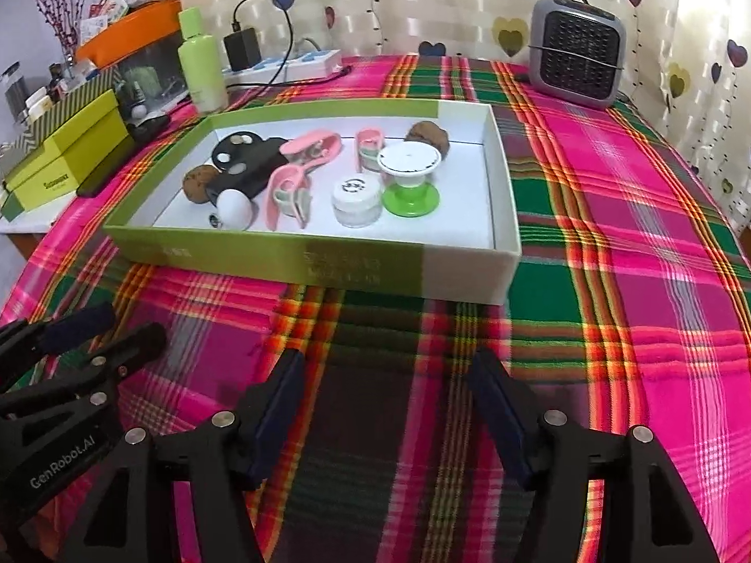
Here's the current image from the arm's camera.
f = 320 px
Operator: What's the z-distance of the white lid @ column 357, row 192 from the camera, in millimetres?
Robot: approx. 165 millimetres
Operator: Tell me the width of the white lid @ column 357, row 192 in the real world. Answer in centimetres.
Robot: approx. 2.6 centimetres
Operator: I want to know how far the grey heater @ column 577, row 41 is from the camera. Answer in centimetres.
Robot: approx. 24.1 centimetres
